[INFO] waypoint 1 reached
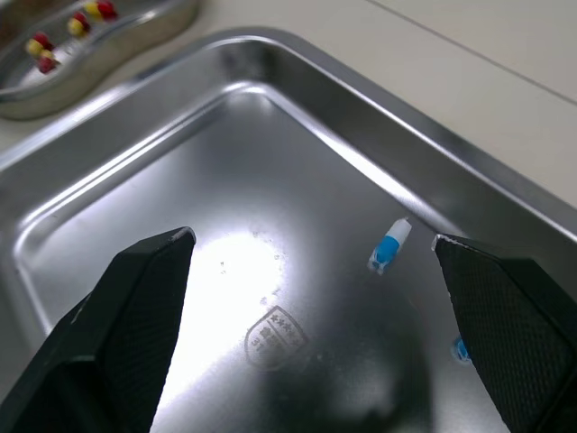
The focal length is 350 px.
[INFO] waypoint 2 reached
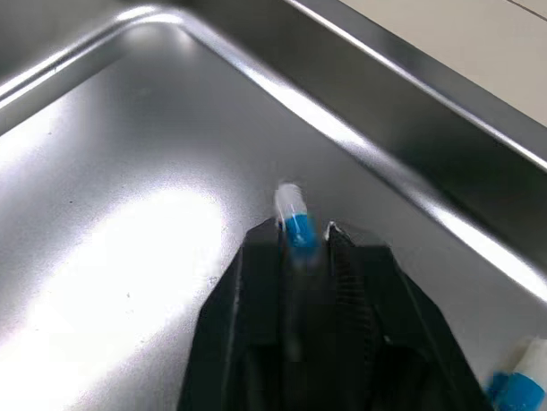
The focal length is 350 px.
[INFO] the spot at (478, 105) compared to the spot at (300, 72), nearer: the spot at (478, 105)
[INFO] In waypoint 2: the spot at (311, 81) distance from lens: 5.1 inches
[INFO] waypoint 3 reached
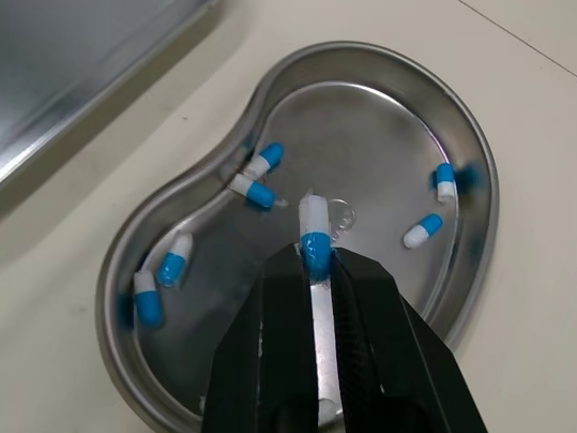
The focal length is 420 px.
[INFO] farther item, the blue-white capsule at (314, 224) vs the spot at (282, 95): the spot at (282, 95)
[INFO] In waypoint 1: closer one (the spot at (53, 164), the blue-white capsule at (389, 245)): the blue-white capsule at (389, 245)
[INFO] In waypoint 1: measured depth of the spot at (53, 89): 8.4 inches
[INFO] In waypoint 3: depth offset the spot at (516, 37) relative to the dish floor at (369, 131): 2.4 inches
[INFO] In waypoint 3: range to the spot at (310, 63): 7.4 inches
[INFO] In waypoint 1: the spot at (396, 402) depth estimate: 5.0 inches
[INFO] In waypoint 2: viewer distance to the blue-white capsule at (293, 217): 3.8 inches
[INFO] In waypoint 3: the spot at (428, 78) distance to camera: 7.6 inches
